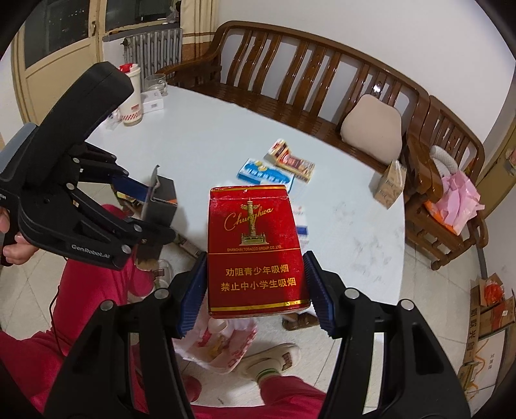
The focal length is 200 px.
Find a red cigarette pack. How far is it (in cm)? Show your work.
Pixel: (256, 255)
Opposite edges: (208, 253), (300, 248)
Size in pixels = √((300 − 208)² + (253 − 248)²) = 92 px
Actual size ≈ 5.3 cm
Distance = focal length × actual size / size in pixels = 200 × 5.3 / 92 = 11.5 cm
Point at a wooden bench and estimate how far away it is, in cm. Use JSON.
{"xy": [306, 84], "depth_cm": 115.7}
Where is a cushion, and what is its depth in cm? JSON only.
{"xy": [371, 129], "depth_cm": 98.2}
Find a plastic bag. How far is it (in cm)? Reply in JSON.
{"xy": [223, 342], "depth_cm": 59.1}
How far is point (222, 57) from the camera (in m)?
1.325
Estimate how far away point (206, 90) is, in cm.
130.7
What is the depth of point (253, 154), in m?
0.485
